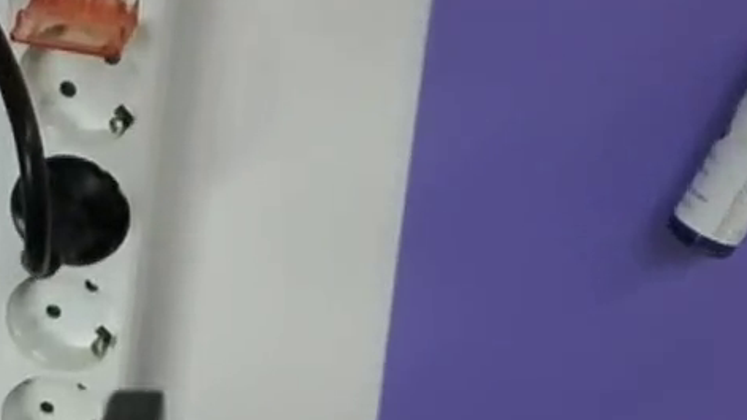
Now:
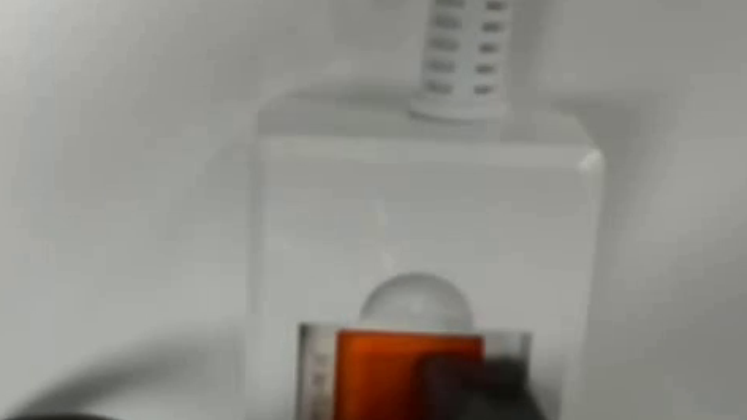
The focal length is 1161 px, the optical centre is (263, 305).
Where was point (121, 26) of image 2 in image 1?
out of view
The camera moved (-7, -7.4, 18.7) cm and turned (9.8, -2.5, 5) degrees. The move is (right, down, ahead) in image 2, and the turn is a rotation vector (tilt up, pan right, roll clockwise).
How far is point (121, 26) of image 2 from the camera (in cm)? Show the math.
Same point in image 1: out of view, so can't triangulate
Depth by eye ~ 19.0 cm
